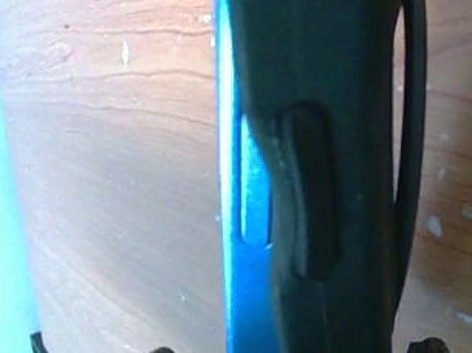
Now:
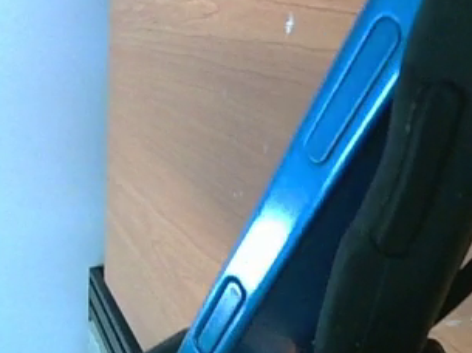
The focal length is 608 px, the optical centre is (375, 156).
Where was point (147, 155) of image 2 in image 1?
[50, 210]
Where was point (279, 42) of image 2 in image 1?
[122, 73]
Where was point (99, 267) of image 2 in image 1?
[38, 333]
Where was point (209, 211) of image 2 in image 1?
[105, 256]
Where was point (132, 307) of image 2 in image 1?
out of view
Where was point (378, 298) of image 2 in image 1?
on the gripper
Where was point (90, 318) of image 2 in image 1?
out of view
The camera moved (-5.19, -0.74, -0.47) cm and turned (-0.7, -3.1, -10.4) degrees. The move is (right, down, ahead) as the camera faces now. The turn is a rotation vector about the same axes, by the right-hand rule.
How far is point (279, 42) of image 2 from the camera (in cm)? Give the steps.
Same point in image 1: (122, 73)
Lens distortion: small
Without the rotation = (122, 73) rotated by (0.7, 3.1, 10.4) degrees = (178, 27)
Shift in x = 178 - 279 = -101 px
Pixels from centre = 178 - 375 = -197 px
Depth = (focal length * move right - pixels from centre * move ahead) / shift = (608 * (-5.19) - (-197) * (-0.47)) / (-101) = (-3155.52 - 92.59) / (-101) = -3248.11 / (-101) = 32.2 cm
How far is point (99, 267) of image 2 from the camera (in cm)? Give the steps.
Same point in image 1: (38, 333)
Lens distortion: too large to triangulate
Depth by eye: about 77.8 cm
